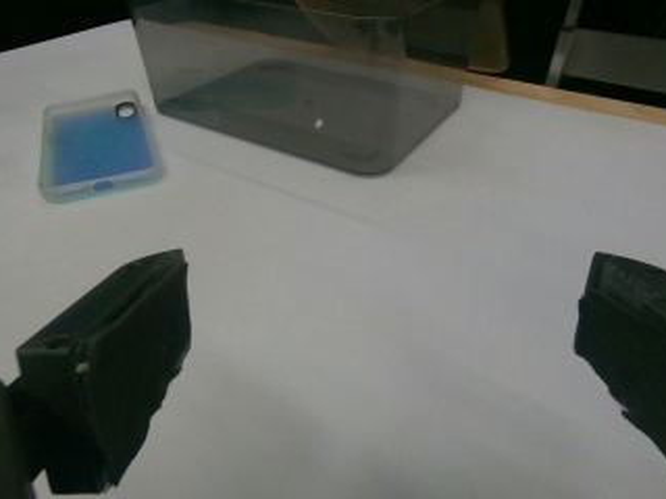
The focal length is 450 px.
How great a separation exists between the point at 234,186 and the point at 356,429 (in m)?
0.182

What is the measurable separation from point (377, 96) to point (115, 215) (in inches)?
6.74

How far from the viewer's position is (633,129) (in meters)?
0.355

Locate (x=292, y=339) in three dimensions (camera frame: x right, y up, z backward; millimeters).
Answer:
(-18, -39, -198)

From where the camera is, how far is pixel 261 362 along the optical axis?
0.618 ft

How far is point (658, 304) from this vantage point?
70 mm

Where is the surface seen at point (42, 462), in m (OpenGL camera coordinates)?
(-0.039, -0.029, -0.061)

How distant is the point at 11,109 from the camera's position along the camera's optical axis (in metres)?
0.395

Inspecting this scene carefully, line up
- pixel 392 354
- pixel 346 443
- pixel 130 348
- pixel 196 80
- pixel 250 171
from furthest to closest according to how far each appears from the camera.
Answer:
pixel 196 80, pixel 250 171, pixel 392 354, pixel 346 443, pixel 130 348

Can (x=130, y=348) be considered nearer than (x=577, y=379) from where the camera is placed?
Yes

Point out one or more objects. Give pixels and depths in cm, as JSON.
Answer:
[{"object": "box", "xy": [302, 80], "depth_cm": 28.1}, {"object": "case", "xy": [96, 146], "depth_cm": 33.6}]

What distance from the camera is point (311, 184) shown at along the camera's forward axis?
29.5 cm

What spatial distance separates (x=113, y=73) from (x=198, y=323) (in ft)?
1.222

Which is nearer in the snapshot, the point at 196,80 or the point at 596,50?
the point at 196,80

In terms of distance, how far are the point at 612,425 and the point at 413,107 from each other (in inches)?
8.41

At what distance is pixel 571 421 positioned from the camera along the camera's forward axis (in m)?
0.167

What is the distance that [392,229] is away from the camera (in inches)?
10.13

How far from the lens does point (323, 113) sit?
0.287 metres
